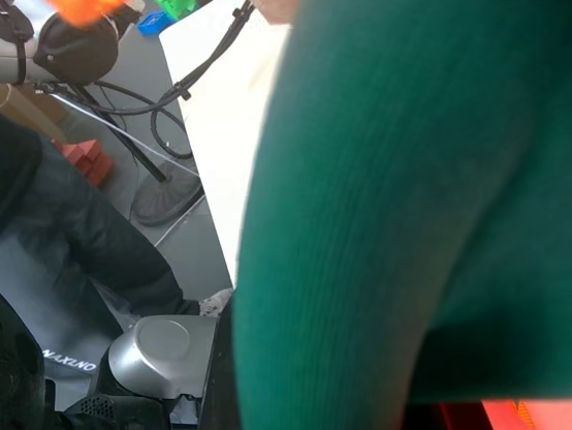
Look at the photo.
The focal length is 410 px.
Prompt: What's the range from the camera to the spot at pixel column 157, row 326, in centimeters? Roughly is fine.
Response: roughly 41 centimeters

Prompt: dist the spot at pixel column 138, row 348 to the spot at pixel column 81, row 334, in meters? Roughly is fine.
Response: roughly 0.34 meters

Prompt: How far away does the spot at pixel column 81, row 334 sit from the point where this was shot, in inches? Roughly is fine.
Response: roughly 26 inches

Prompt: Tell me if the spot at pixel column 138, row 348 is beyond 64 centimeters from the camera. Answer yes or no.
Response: no

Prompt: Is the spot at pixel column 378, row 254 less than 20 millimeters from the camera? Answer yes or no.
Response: no

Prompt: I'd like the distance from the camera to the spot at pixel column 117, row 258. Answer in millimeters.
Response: roughly 819 millimeters

